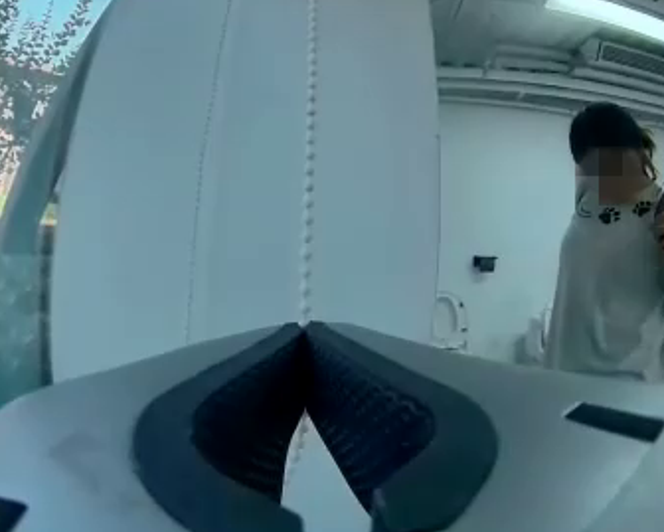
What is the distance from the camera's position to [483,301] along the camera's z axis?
249.4cm

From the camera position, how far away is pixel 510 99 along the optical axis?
7.494 feet

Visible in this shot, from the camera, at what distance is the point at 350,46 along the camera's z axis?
202 millimetres

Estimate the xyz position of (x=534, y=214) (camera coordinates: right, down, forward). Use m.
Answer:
(1.804, -0.362, 2.422)

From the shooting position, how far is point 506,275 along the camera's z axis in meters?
2.467

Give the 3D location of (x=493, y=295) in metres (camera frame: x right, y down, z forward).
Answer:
(1.354, 0.296, 2.484)

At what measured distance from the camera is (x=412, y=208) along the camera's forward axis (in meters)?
0.215

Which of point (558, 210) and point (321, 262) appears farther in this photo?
point (558, 210)

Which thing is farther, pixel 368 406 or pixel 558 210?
pixel 558 210

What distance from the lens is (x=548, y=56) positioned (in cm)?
185.4

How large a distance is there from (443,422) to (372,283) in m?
0.163

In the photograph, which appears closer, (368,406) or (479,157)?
(368,406)

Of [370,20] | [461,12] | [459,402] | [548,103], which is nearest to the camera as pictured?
[459,402]

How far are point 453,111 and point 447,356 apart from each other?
294.4 cm

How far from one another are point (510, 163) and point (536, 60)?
0.925 meters

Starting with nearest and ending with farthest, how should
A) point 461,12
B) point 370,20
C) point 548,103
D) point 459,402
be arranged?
point 459,402 → point 370,20 → point 461,12 → point 548,103

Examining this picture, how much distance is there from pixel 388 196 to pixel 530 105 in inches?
122.68

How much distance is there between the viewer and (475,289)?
2503mm

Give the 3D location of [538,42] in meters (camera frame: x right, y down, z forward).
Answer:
(1.798, -1.683, 1.778)

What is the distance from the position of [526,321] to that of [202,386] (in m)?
2.965

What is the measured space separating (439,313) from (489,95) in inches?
76.43

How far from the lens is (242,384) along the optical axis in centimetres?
8.1

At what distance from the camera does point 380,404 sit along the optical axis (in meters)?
0.080
